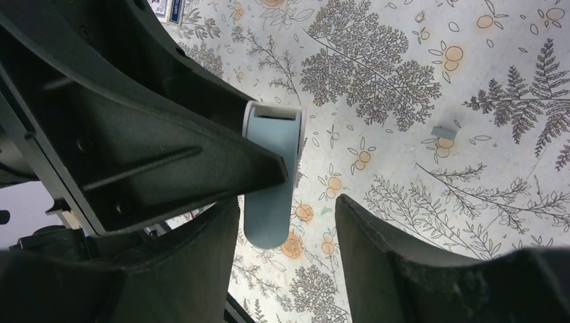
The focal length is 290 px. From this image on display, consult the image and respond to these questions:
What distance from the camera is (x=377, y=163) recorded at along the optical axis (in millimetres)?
235

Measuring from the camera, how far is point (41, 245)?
1.172 ft

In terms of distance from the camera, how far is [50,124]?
4.18 inches

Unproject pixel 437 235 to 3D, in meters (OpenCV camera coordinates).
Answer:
(0.110, 0.052, 0.213)

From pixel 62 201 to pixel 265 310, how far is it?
25.7 centimetres

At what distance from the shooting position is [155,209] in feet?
0.415

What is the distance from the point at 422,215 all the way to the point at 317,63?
6.08 inches

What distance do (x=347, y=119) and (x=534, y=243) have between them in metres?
0.152

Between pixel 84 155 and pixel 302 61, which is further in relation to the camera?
pixel 302 61

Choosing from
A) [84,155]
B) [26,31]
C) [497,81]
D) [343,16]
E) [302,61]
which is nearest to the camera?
[26,31]

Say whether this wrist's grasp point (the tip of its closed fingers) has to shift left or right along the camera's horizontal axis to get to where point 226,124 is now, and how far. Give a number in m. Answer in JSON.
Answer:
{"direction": "left", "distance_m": 0.033}

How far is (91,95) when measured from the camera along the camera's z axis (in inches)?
4.37

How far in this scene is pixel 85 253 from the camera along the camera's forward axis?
39.5 cm

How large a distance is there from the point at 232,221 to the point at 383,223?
6.8 cm

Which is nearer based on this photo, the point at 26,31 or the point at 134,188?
the point at 26,31

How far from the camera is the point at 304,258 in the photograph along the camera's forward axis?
28.6 centimetres

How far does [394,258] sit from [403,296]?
0.010 meters

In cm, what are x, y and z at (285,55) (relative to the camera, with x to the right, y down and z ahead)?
(-0.2, -10.5, 27.9)

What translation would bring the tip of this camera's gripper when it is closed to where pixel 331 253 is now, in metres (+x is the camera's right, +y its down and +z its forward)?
(0.041, 0.063, 0.118)

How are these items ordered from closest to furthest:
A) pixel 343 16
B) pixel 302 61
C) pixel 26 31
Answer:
pixel 26 31, pixel 343 16, pixel 302 61

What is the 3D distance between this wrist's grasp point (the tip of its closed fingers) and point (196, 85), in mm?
76

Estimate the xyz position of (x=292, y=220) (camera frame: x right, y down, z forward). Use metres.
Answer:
(0.005, 0.055, 0.290)

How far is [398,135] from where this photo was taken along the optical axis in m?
0.224

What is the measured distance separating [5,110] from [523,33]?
26.5 cm

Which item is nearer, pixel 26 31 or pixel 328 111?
pixel 26 31

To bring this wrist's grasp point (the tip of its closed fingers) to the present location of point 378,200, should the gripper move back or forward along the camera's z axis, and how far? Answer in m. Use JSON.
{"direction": "forward", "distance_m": 0.088}

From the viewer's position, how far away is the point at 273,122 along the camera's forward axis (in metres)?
0.124
